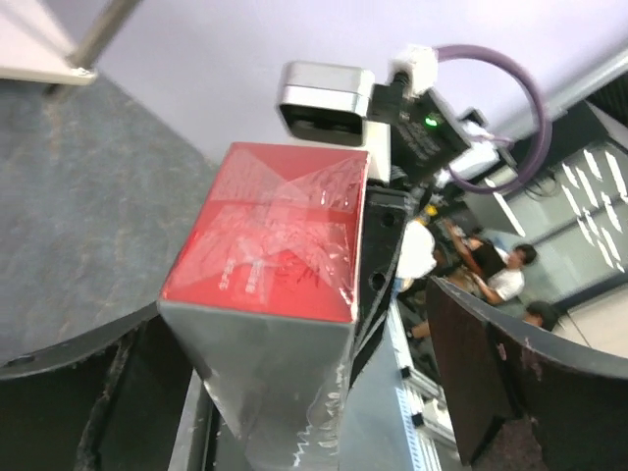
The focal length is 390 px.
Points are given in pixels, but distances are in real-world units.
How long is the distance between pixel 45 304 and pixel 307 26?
22.66 inches

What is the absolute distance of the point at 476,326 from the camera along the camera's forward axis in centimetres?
10.1

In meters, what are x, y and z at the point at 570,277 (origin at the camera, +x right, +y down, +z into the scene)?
(2.451, 0.394, 3.721)

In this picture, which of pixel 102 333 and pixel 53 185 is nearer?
pixel 102 333

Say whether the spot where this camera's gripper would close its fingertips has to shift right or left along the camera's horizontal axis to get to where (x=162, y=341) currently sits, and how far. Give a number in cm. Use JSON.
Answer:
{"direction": "left", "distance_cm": 4.3}

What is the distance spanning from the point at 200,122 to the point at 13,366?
742 millimetres

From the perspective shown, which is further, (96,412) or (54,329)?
(54,329)

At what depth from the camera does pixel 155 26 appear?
632 millimetres

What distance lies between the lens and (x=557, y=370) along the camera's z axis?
0.219 ft

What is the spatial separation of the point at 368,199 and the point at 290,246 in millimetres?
120

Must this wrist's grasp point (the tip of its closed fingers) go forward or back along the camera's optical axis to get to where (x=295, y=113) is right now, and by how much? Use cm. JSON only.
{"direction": "forward", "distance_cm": 3.5}

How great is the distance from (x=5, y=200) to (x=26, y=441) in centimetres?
44.5

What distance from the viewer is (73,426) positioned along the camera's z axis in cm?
6.9

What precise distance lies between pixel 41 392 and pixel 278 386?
5.4 cm

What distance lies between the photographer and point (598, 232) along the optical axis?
382.0 centimetres

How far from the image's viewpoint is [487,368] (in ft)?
0.310

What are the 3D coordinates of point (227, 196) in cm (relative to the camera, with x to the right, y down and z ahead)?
(-2.3, -1.0, 9.4)

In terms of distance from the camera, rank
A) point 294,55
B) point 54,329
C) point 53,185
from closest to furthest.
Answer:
point 54,329 < point 53,185 < point 294,55

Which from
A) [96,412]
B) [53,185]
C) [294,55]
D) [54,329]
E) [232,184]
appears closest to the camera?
[96,412]

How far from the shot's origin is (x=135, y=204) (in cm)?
54.2

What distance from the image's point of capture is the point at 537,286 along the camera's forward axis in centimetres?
380.2

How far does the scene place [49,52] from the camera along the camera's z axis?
1.549ft

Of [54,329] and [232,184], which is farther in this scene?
[54,329]

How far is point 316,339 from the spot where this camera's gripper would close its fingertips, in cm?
7.1

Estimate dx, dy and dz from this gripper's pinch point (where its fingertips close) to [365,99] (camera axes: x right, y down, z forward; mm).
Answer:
(23, -81, 25)

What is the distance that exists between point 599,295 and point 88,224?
4299 mm

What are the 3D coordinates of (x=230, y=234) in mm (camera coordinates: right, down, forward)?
(-20, -1, 87)
